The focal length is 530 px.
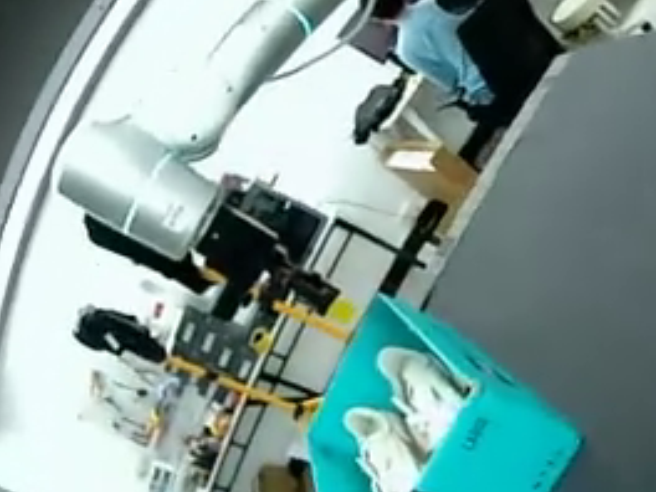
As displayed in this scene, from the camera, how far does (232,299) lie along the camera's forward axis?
1.909 feet

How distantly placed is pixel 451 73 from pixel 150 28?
195.3cm

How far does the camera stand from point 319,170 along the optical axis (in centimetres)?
335.9

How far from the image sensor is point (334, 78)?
10.736 ft

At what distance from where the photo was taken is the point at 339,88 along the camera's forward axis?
3283 mm

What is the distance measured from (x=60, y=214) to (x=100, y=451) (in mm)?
1621

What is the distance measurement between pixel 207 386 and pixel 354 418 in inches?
91.60

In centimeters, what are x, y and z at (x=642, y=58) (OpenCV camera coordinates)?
(50.6, -37.0, 77.4)

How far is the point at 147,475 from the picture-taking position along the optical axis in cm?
341.4

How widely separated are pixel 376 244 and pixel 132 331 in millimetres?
1660

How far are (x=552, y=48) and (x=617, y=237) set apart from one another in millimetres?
1829

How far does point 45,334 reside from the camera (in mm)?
3283

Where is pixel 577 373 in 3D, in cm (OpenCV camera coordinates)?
(28.6, 14.2, 54.2)

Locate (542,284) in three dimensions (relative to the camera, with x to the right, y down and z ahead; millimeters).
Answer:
(305, 49, 705)

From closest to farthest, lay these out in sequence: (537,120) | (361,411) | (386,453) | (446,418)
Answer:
(446,418)
(386,453)
(361,411)
(537,120)

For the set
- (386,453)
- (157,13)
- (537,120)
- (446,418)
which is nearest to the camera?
(446,418)

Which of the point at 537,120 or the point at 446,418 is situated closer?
the point at 446,418

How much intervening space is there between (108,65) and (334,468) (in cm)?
312.8

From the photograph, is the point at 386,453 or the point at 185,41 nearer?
the point at 386,453

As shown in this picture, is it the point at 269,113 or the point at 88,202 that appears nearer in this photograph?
the point at 88,202

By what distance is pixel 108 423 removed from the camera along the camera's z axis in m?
3.399

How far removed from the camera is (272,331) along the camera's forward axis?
2.879 metres

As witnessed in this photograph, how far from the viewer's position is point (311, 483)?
11.090ft
